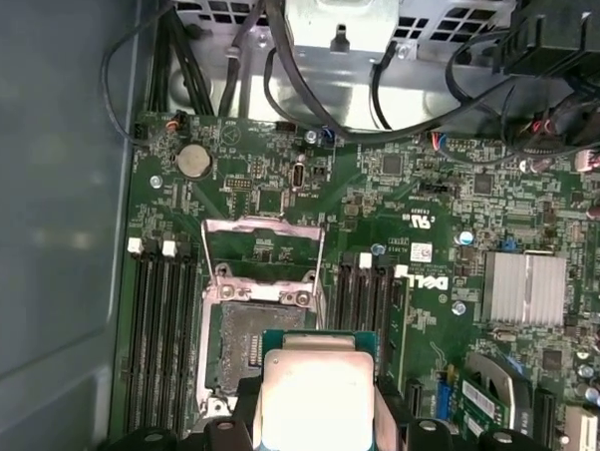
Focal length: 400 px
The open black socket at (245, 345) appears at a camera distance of 10 in.
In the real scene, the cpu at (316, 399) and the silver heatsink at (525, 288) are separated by 6 in, point to point.
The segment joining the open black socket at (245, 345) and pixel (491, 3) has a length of 9 in.
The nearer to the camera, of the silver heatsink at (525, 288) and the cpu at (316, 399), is the cpu.
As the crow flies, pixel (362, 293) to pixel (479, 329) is 3 in.
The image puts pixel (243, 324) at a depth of 10 in.
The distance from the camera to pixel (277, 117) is 10 in.
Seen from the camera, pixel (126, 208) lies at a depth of 10 in.
